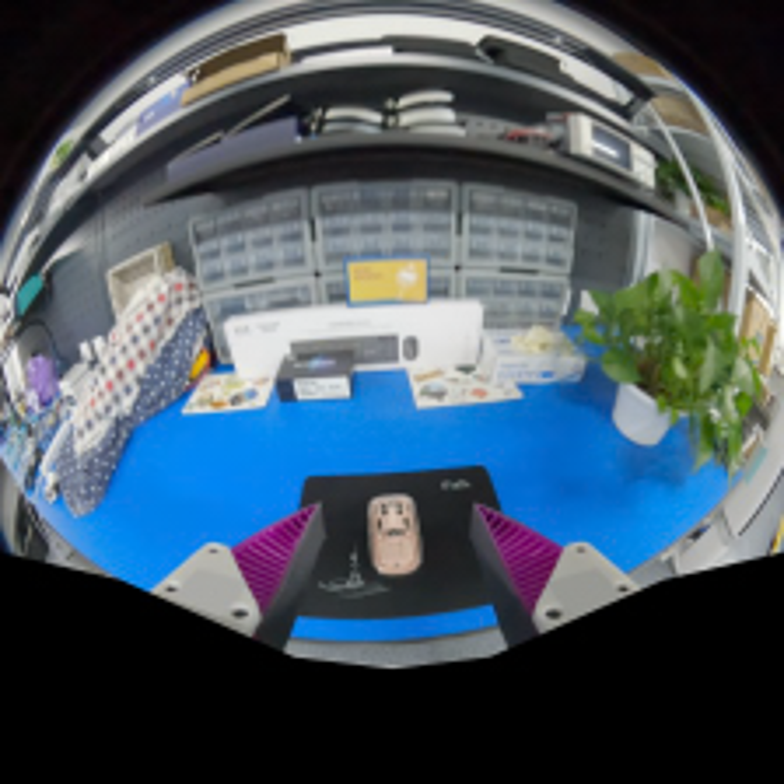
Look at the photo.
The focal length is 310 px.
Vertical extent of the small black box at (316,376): 56 millimeters
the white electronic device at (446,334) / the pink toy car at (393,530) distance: 416 millimeters
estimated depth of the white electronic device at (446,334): 618 millimeters
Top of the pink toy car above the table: 25 millimeters
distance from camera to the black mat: 284 millimeters
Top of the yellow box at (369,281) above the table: 224 millimeters
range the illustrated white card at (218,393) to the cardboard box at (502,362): 604 millimeters
